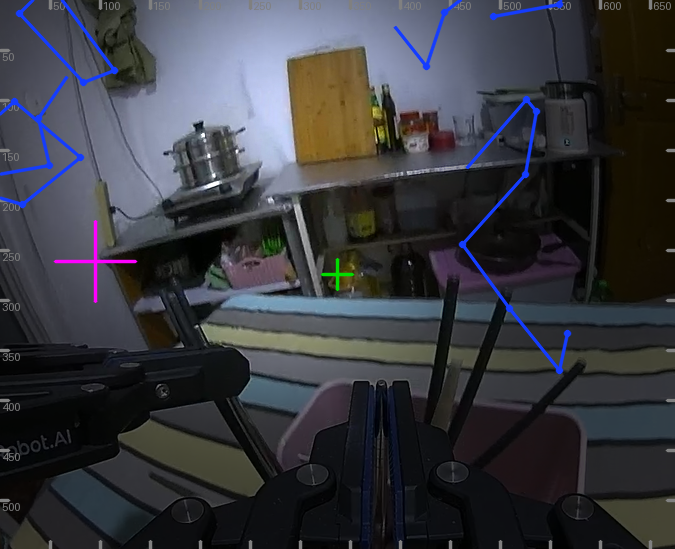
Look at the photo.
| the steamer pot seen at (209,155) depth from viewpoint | 4 feet. |
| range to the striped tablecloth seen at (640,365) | 1 foot. |
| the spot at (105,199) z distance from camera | 4 feet. |
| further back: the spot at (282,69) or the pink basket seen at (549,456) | The spot at (282,69). |
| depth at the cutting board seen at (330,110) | 5 feet. |
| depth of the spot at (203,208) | 4 feet. |
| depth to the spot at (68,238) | 4 feet. |
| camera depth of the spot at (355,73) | 5 feet. |
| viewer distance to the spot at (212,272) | 5 feet. |
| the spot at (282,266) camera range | 4 feet. |
